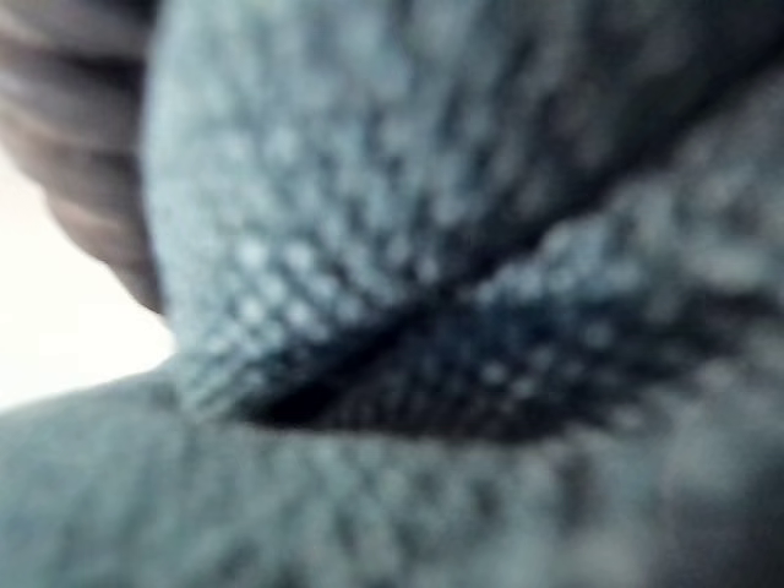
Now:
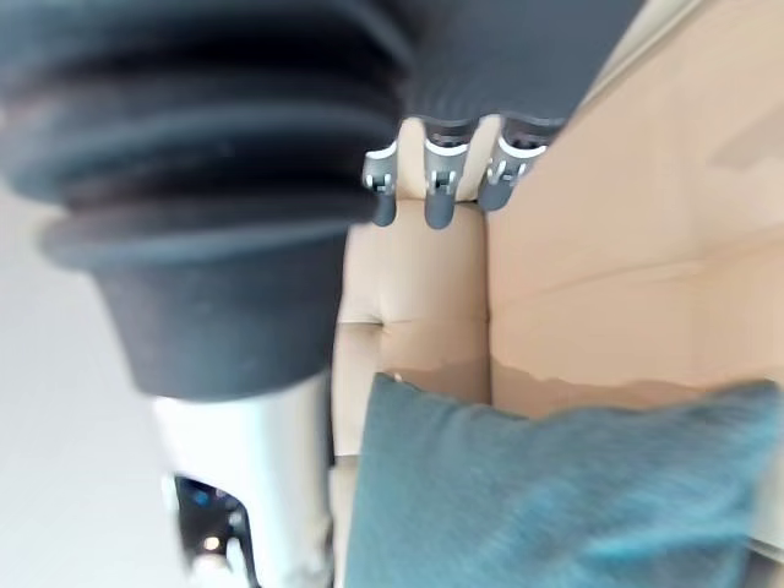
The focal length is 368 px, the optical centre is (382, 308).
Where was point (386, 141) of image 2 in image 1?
moved
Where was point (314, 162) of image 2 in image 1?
moved
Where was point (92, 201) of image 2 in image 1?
moved
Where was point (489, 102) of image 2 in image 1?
moved
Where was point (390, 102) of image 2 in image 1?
moved
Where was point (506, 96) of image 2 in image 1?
moved
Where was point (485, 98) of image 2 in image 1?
moved
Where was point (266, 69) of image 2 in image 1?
moved
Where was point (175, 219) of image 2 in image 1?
moved
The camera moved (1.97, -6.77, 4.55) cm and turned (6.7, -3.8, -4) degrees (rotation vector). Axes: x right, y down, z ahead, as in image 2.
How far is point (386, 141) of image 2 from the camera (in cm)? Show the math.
In image 1: it moved, so can't triangulate
Depth by eye ≈ 6.1 cm
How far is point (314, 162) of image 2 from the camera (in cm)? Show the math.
In image 1: it moved, so can't triangulate
Depth by eye ≈ 5.7 cm
